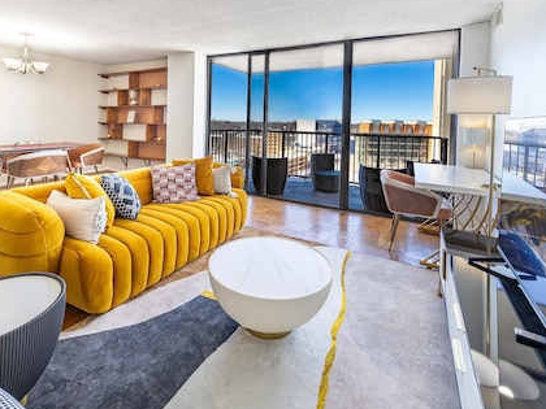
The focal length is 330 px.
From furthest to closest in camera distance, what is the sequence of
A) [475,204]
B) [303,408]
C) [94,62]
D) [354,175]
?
[94,62] > [354,175] > [475,204] > [303,408]

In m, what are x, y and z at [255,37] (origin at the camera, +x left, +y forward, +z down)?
(0.25, 4.33, -2.26)

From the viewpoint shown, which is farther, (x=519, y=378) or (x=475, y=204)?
(x=475, y=204)

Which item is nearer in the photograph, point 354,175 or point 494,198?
point 494,198

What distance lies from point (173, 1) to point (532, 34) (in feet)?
9.72

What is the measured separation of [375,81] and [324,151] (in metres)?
1.23

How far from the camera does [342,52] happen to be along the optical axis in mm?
4616

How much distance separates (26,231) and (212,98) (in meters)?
4.47

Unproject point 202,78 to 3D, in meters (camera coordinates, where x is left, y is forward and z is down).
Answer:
(1.23, 5.53, -2.18)

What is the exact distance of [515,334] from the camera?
4.54 ft

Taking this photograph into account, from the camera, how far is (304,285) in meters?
1.81

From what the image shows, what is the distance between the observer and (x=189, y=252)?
267cm

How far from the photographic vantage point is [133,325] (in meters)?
1.92

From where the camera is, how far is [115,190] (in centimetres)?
250

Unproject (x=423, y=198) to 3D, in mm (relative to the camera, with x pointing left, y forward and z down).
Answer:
(-1319, 3057, -72)

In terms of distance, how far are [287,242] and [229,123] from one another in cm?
393

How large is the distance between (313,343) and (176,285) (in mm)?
1083

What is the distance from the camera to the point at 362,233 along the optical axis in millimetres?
3823

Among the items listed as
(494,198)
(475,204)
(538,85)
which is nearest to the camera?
(538,85)

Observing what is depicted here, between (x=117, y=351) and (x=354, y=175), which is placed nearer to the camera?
(x=117, y=351)

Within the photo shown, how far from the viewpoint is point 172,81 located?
18.3 ft

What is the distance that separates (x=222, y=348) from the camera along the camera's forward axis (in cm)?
178

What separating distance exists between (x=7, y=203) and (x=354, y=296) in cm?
225
